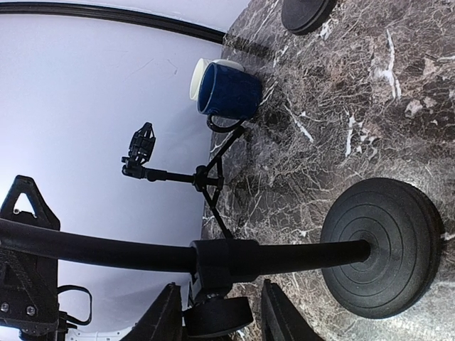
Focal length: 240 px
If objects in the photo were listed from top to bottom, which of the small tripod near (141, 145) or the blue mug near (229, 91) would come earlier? the blue mug
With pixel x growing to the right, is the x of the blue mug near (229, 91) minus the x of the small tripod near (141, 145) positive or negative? positive
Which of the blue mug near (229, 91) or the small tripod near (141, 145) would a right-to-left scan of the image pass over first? the blue mug
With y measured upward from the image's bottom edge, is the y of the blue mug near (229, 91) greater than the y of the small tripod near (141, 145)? yes
